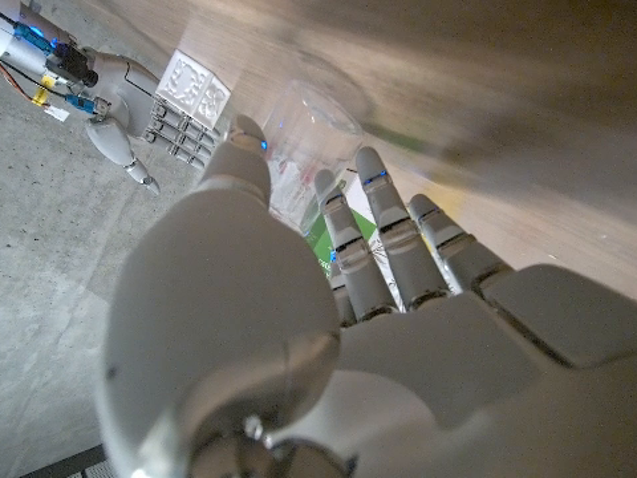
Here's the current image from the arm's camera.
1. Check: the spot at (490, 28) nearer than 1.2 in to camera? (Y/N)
N.
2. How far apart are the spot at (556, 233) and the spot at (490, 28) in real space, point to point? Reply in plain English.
4.6 in
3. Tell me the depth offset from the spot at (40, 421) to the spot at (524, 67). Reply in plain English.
Just about -41.0 in.
